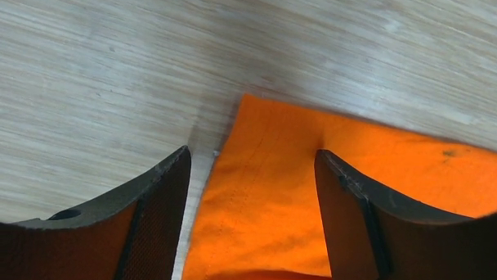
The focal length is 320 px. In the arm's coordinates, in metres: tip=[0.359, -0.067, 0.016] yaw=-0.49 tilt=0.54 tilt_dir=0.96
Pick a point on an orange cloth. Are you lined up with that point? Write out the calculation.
Orange cloth: pixel (257, 258)
Where the gripper would land: (254, 152)
Offset right in the image ≈ 0.001 m
Offset up in the image ≈ -0.065 m
Image right, in the arm's axes = (cos(yaw), sin(yaw)) = (cos(-0.49), sin(-0.49)) = (0.882, -0.471)
Image up, in the arm's axes = (-sin(yaw), cos(yaw)) = (0.471, 0.882)
Move = offset right × image right + offset up × image up = 0.001 × (0.882, -0.471) + (-0.065) × (0.471, 0.882) = (-0.030, -0.058) m
New position = tip + move = (0.359, -0.067) + (-0.030, -0.058) = (0.329, -0.125) m
Length of the move = √((-0.030)² + (-0.058)²) = 0.065 m
Lined up (within 0.02 m)? 0.065 ≥ 0.02, so no
